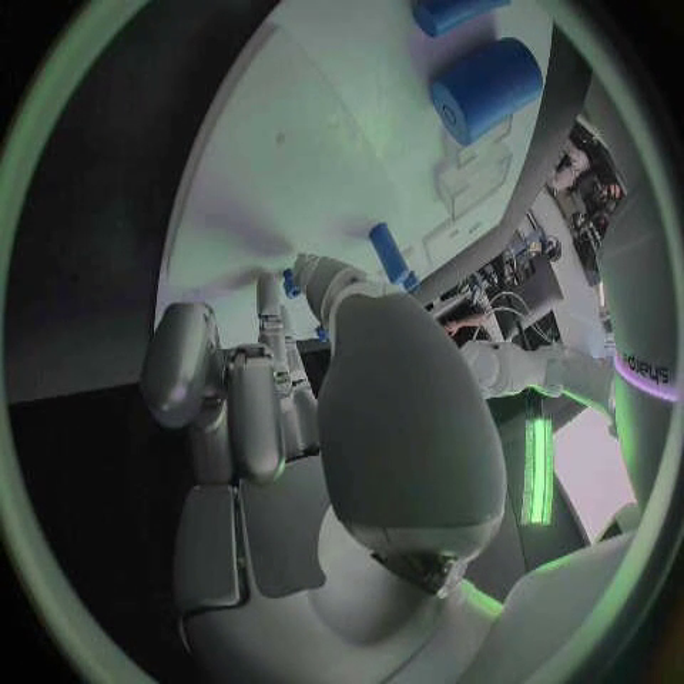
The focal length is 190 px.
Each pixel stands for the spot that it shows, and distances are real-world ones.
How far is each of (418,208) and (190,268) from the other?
0.188 m

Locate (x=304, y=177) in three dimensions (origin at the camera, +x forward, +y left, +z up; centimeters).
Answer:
(8.9, 1.7, 7.1)

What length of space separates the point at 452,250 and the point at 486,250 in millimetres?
245

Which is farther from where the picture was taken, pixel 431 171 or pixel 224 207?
pixel 431 171

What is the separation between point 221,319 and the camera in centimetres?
16.5

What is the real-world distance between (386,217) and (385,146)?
62mm

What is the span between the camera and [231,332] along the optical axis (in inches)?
7.65

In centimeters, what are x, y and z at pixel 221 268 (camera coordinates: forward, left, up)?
(11.4, 7.8, 3.9)

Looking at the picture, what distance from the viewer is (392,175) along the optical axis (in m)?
0.111

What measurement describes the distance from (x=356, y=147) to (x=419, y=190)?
0.076 metres

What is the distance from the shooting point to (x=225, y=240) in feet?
0.321

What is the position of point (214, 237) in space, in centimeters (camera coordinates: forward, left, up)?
(9.2, 7.0, 4.8)

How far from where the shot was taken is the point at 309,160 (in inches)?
3.23

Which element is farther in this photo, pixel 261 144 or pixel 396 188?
pixel 396 188

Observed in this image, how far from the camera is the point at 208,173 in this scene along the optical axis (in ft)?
0.202

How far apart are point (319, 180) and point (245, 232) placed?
5.0cm

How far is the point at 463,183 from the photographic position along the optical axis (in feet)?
0.380

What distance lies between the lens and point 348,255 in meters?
0.174

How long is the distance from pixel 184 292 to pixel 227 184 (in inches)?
2.98

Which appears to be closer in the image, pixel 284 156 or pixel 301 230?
pixel 284 156

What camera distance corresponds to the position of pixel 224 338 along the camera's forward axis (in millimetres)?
195
